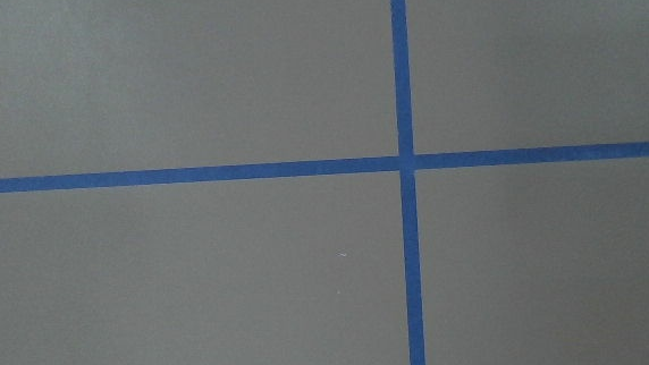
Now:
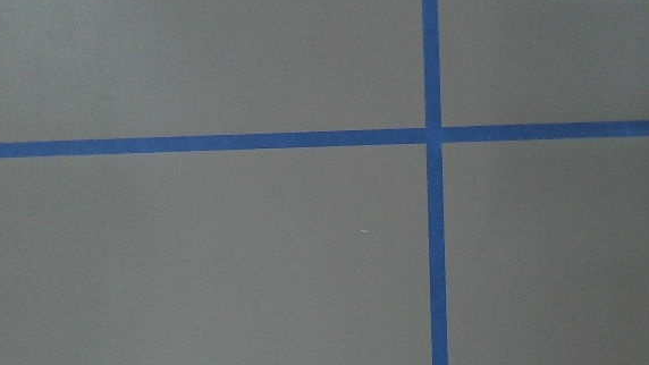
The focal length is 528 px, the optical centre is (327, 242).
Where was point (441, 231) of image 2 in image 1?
[416, 253]
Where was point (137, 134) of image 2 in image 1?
[128, 167]
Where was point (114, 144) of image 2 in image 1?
[106, 178]
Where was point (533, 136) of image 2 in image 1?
[500, 161]
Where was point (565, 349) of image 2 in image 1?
[537, 362]
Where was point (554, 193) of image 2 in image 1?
[521, 214]
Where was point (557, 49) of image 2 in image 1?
[520, 79]
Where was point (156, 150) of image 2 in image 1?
[145, 182]
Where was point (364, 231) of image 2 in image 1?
[344, 254]
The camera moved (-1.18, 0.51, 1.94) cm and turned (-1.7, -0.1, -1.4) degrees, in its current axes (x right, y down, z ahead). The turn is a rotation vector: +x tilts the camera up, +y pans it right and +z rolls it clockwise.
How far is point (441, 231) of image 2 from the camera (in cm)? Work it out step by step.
In image 1: (416, 253)
Lens distortion: small
With the camera's turn undone = (416, 253) rotated by (1.7, 0.1, 1.4) degrees = (417, 240)
Parallax in x = 417 − 441 = -24 px
Pixels from centre = 417 − 327 = 90 px
Depth = (focal length × move right − pixels from centre × move ahead) ÷ parallax = (528 × (-1.18) − 90 × 1.94) ÷ (-24) = (-623.04 − 174.6) ÷ (-24) = -797.64 ÷ (-24) = 33.2 cm
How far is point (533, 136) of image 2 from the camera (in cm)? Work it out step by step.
In image 1: (500, 161)
Lens distortion: small
With the camera's turn undone = (500, 161) rotated by (1.7, 0.1, 1.4) degrees = (504, 149)
Parallax in x = 504 − 533 = -29 px
Pixels from centre = 504 − 327 = 177 px
Depth = (focal length × move right − pixels from centre × move ahead) ÷ parallax = (528 × (-1.18) − 177 × 1.94) ÷ (-29) = (-623.04 − 343.38) ÷ (-29) = -966.42 ÷ (-29) = 33.3 cm
